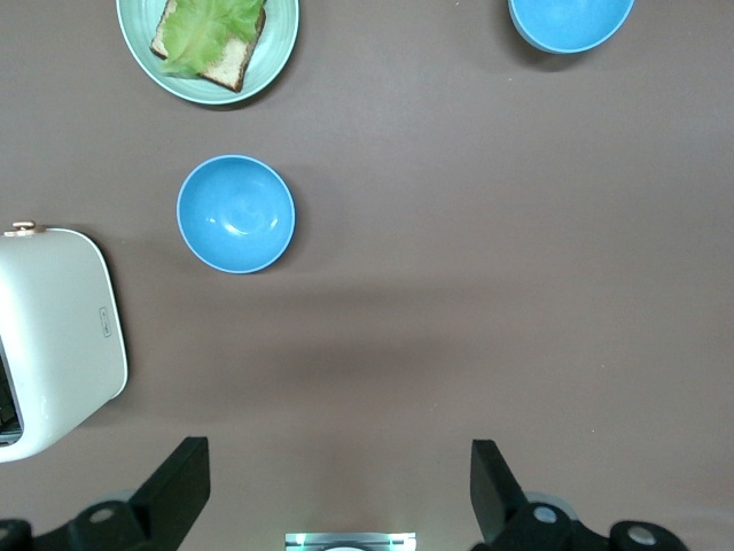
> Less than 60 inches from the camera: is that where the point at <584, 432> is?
yes
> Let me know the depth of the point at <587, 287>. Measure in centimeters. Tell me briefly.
Looking through the camera, the point at <587, 287> is about 58.0 centimeters away.
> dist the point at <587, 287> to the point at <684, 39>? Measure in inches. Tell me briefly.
Taking depth into account, the point at <587, 287> and the point at <684, 39> are 12.1 inches apart.
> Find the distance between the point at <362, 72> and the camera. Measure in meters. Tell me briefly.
Measured from the camera, the point at <362, 72> is 0.522 meters away.
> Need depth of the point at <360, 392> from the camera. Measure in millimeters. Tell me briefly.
The point at <360, 392> appears at a camera distance of 611 millimeters.
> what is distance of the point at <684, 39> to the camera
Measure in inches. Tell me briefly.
The camera sees the point at <684, 39> at a depth of 20.3 inches.
